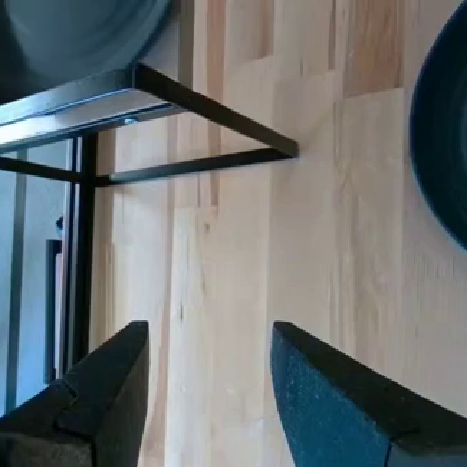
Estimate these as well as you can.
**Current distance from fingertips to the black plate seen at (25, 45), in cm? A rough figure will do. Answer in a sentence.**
The black plate seen at (25, 45) lies roughly 26 centimetres from the fingertips.

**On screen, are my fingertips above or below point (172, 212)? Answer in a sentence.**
The fingertips appear below point (172, 212) in the picture.

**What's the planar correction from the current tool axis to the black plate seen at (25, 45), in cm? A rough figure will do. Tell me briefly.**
Move 10 centimetres to the left and 8 centimetres up.

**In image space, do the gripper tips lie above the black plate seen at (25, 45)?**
No.

